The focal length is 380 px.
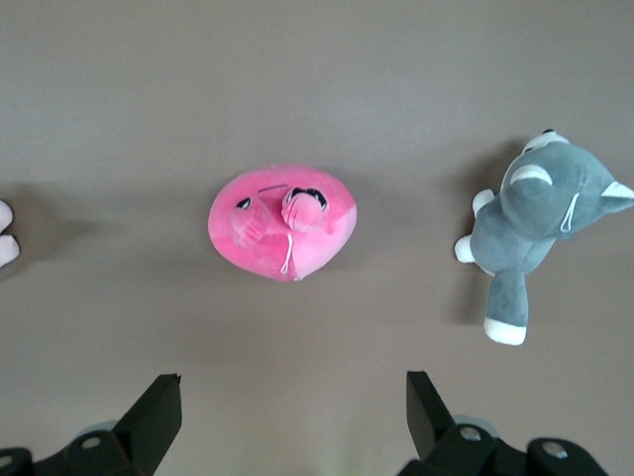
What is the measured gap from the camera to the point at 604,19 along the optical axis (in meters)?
0.52

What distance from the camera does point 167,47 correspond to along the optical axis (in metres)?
0.52

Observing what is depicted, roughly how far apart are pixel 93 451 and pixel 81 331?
0.62m

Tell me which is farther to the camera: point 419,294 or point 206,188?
point 419,294

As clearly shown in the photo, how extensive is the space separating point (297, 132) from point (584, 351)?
22.93 inches

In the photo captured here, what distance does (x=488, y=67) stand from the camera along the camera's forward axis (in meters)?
0.53

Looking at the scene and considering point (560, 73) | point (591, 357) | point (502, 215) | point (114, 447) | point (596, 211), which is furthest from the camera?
point (591, 357)

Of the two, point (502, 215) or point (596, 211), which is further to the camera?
point (502, 215)

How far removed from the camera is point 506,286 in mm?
501

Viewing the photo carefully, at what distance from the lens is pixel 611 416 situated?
65.2 cm

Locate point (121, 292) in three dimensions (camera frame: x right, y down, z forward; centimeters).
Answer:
(-31.2, 8.3, 60.1)

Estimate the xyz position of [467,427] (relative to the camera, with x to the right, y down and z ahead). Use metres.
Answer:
(0.041, 0.053, 0.106)

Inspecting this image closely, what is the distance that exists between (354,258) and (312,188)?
0.21 meters

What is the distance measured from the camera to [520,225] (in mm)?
463

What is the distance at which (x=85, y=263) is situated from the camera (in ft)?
1.94

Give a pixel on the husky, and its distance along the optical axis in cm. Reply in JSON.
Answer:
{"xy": [535, 223], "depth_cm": 44.6}

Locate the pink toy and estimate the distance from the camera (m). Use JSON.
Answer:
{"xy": [284, 222], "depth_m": 0.418}

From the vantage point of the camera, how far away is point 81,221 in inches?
22.66

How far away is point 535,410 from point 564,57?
55.9 cm
